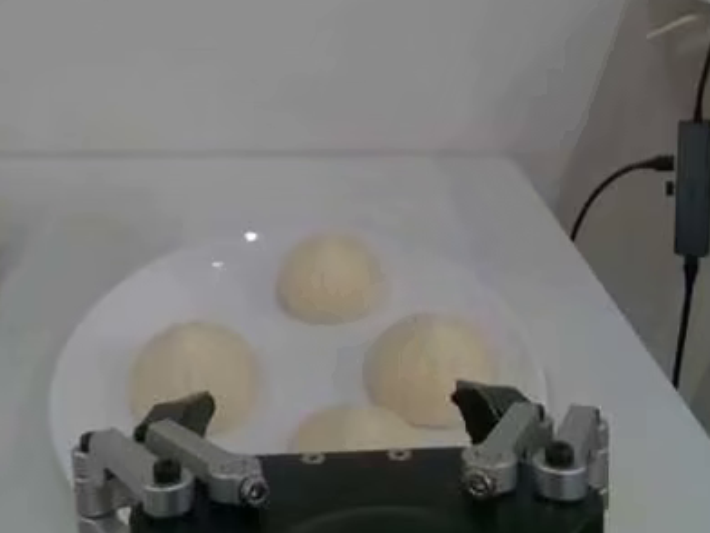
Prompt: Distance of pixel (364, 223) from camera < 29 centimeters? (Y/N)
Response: N.

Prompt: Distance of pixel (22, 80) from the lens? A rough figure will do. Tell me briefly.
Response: 65 centimeters or so.

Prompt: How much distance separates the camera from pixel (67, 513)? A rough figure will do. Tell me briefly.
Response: 32 centimeters or so.

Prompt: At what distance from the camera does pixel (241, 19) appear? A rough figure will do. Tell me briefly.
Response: Estimated at 63 centimeters.

